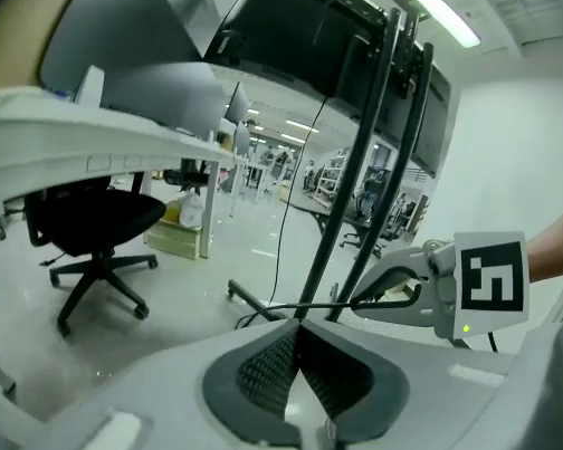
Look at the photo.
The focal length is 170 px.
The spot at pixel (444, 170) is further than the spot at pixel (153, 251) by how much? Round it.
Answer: The spot at pixel (444, 170) is farther by 0.2 m.
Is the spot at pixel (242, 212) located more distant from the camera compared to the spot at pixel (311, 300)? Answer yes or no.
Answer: Yes.
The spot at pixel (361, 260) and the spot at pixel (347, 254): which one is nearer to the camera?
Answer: The spot at pixel (361, 260) is closer to the camera.
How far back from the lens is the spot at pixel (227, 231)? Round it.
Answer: 1.7 m or so.
